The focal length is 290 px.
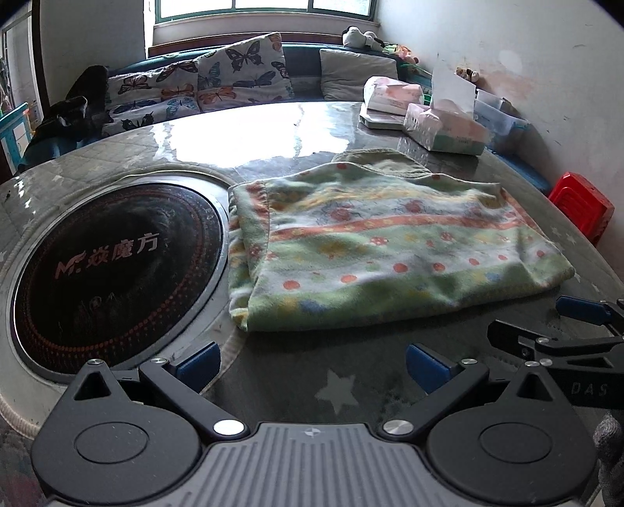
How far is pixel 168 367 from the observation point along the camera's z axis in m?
0.093

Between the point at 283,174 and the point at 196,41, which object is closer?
the point at 283,174

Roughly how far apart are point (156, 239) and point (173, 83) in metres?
1.641

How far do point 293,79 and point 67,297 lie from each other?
1.921 meters

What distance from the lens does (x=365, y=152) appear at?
0.307m

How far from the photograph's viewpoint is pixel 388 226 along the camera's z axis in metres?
0.209

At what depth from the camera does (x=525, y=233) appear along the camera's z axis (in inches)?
9.45

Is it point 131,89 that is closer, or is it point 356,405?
point 356,405

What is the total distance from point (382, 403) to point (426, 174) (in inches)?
9.51

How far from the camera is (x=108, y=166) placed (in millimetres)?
308

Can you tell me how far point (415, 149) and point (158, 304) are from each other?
0.387 metres

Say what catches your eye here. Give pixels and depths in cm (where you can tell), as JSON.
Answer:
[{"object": "folded green garment", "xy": [390, 242], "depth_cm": 19.6}, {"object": "round black hotplate", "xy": [113, 268], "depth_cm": 19.7}, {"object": "red stool", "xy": [585, 203]}]

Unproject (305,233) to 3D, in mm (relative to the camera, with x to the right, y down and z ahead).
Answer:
(-6, -28, 199)

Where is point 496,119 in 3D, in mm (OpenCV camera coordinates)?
(1009, -855, 1203)

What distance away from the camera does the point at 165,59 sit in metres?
1.230

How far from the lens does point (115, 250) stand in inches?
8.28

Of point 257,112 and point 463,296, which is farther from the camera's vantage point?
point 257,112

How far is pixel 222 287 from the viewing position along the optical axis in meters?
0.192
